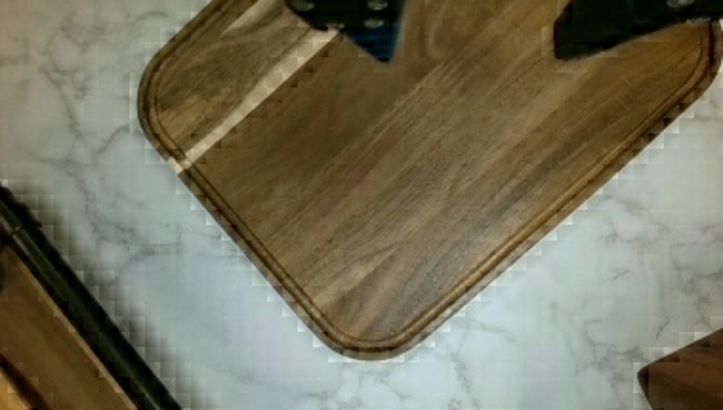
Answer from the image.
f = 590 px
### I'm trying to tell which is farther from the camera, the surface at (111,355) or the surface at (92,361).
a: the surface at (92,361)
b: the surface at (111,355)
a: the surface at (92,361)

### depth of the surface at (678,170)
a: 247 millimeters
b: 445 millimeters
c: 802 millimeters
b: 445 millimeters

### From the viewpoint of this shot, is the surface at (561,86) under 560 millimeters away?
a: No
b: Yes
b: Yes

### Estimate how far from the lens the surface at (348,185) is.
a: 455 millimeters
b: 900 millimeters
a: 455 millimeters

### How far is it from the surface at (111,355) over to the surface at (348,185)?
a: 393 millimeters
b: 1486 millimeters
c: 764 millimeters
d: 202 millimeters
d: 202 millimeters

